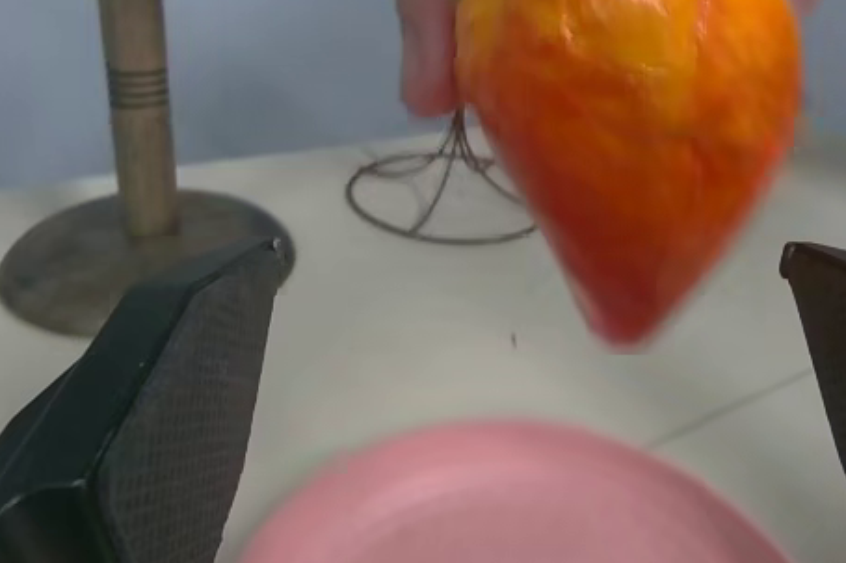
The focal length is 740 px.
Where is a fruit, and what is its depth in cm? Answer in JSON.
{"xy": [629, 104], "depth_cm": 9.3}
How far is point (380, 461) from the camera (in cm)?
28.9
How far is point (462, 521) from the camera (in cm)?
27.8
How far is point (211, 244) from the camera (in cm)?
43.5
